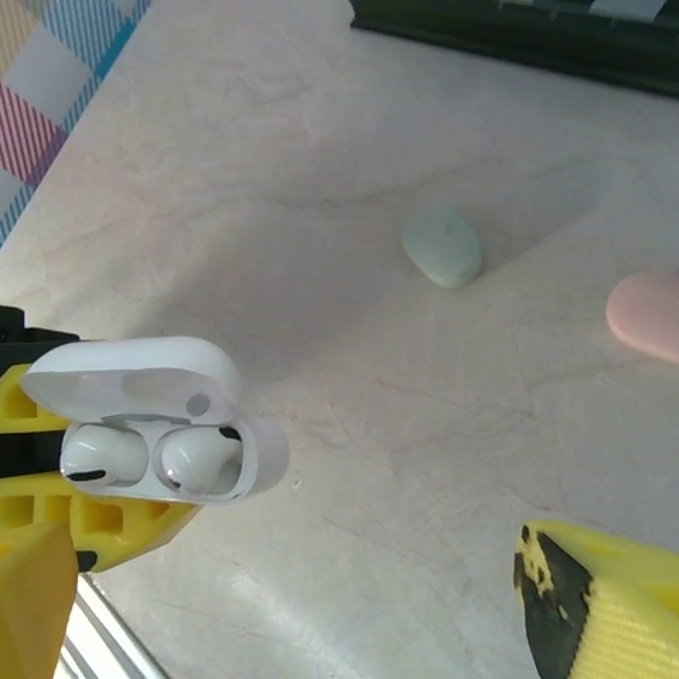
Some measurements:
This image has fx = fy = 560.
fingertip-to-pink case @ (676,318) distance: 28 cm.
